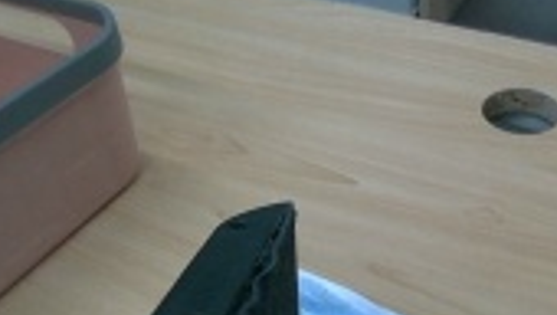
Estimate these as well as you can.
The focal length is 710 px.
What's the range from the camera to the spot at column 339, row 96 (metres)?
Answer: 0.46 metres.
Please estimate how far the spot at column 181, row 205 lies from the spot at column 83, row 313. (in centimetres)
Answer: 8 centimetres.
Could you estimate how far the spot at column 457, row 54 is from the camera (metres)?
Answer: 0.48 metres.
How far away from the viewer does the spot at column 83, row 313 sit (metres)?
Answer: 0.34 metres.
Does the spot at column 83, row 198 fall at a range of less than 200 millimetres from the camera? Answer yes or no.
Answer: No.
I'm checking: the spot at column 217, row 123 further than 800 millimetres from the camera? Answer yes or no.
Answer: No.
